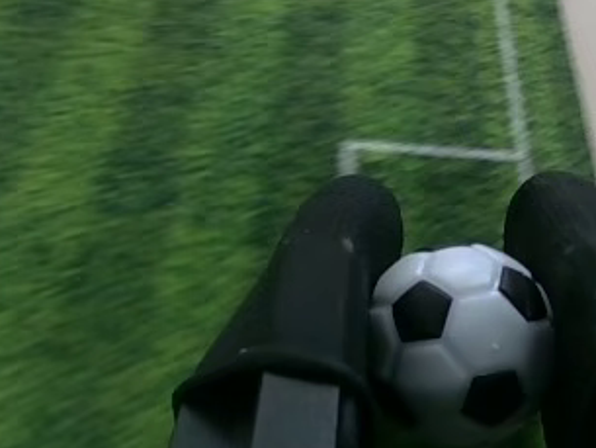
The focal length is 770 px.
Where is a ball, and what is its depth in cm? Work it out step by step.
Pixel: (464, 333)
Endpoints: (461, 245), (461, 445)
Size in pixels = 445 - 245 = 200 px
Real size: about 2.1 cm
Distance = focal length * real size / size in pixels = 770 * 2.1 / 200 = 8.1 cm
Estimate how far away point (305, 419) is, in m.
0.058
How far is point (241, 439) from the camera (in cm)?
5.9
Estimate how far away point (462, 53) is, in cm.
15.0
